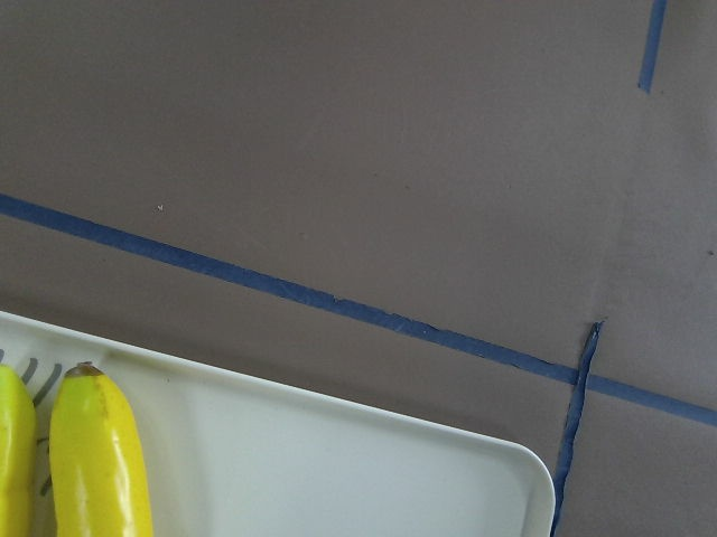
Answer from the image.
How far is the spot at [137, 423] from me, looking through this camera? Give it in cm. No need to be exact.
I'd say 27 centimeters.
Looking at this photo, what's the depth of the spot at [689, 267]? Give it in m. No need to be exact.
It's 0.36 meters away.
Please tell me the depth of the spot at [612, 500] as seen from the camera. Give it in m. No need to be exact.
I'd say 0.33 meters.
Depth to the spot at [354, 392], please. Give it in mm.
The spot at [354, 392] sits about 301 millimeters away.
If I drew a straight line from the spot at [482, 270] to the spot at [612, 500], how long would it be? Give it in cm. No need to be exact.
Best guess: 17 centimeters.
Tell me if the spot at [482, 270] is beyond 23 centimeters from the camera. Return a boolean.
True
